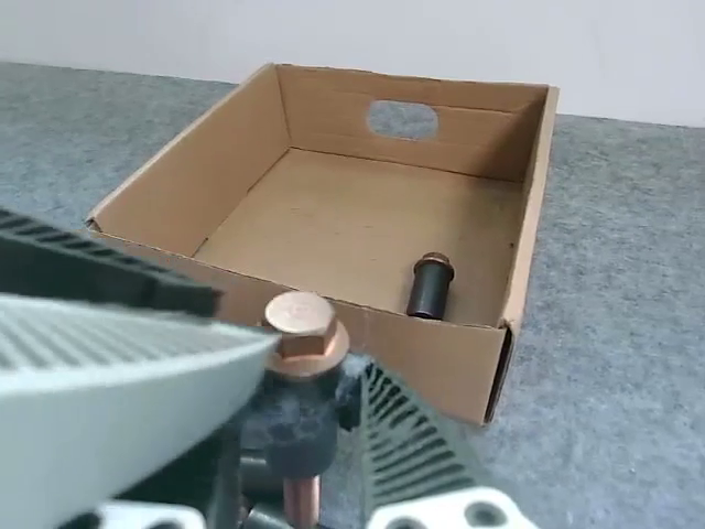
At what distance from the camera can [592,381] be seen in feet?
0.740

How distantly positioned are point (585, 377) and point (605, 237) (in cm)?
10.7

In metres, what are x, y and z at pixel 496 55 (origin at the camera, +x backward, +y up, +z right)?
(-0.381, 0.160, 0.104)

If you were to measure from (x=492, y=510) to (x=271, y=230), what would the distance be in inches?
10.24

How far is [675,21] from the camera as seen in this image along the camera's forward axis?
0.325 metres

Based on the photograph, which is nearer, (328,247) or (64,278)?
(64,278)

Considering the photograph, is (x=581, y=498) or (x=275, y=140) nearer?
(x=581, y=498)

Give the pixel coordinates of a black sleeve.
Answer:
[289,424]

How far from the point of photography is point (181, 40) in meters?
0.468

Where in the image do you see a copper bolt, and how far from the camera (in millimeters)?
[301,321], 96 millimeters

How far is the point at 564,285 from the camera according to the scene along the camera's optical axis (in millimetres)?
270

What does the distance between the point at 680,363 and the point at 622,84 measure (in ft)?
0.744

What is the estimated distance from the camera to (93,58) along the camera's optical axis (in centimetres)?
51.8

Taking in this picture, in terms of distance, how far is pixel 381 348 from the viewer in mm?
188

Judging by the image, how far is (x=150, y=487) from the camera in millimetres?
76

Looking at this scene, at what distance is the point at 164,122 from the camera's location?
0.453 m

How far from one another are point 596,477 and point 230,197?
258 mm

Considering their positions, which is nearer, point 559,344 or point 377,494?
point 377,494

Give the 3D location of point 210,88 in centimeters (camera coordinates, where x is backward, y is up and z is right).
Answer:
(-50.4, 17.8, -15.0)
